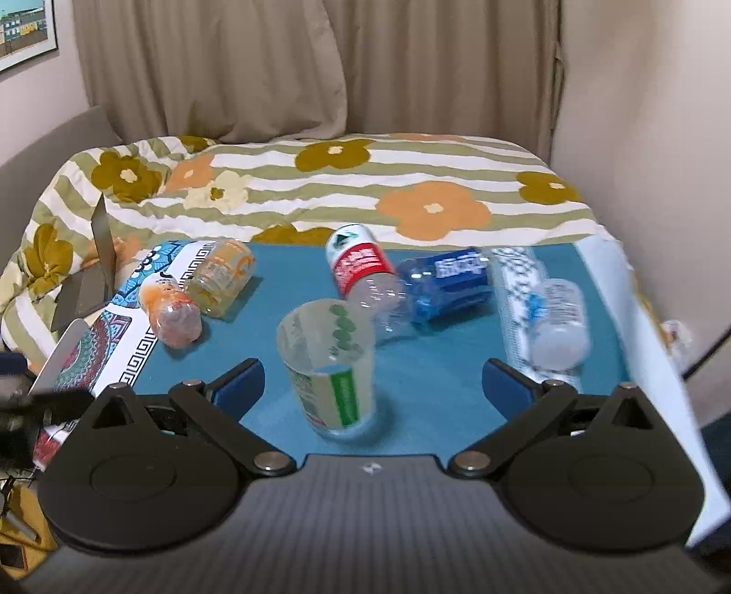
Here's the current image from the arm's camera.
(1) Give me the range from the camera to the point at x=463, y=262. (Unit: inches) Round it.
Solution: About 13 inches.
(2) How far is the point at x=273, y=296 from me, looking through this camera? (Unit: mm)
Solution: About 393 millimeters.
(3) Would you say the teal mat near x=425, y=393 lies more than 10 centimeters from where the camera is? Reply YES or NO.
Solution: YES.
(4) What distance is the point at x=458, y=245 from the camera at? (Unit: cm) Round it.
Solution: About 74 centimeters.
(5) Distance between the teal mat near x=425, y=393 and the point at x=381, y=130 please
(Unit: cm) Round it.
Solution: About 132 centimeters.
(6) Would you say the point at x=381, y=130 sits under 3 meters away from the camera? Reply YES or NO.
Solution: YES.
